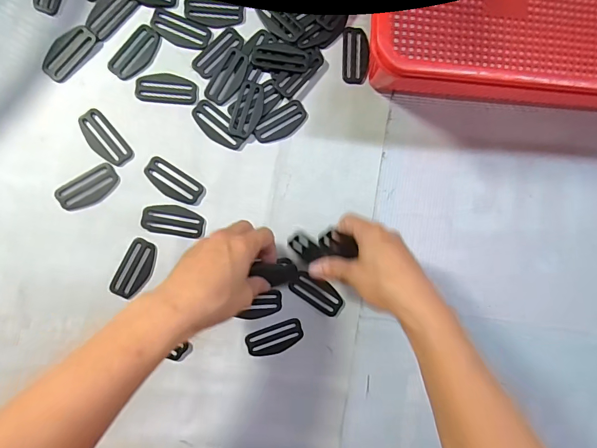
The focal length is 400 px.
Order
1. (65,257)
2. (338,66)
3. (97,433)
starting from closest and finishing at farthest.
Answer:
(97,433)
(65,257)
(338,66)

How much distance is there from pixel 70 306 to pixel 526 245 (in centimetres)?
49.5

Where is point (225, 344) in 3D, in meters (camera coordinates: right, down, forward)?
(-0.075, 0.124, 0.409)

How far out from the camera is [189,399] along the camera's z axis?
1.328 feet

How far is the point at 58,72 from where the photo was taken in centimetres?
40.1

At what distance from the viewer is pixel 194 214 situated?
410mm

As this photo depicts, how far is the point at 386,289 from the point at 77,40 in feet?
1.260

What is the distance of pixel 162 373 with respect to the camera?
1.314 feet

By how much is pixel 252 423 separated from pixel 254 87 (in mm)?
350

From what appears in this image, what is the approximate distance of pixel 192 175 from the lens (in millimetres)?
412

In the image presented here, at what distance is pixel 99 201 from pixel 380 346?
0.327 meters

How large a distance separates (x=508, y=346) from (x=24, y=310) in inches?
20.06

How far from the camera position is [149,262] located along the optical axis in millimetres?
402

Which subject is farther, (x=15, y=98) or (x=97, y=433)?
(x=15, y=98)

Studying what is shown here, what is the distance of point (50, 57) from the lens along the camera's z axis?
0.399m

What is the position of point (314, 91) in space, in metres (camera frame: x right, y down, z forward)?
(0.018, -0.144, 0.431)

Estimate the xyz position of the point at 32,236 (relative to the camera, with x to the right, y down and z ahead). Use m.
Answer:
(-0.260, 0.012, 0.390)

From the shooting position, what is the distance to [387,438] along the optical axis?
0.424m

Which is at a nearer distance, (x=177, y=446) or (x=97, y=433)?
(x=97, y=433)

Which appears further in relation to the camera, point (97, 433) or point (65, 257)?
point (65, 257)

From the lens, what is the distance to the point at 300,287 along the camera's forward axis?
42.2 centimetres

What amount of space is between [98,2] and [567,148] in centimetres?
54.1

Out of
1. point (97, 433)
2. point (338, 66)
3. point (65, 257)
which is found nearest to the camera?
point (97, 433)
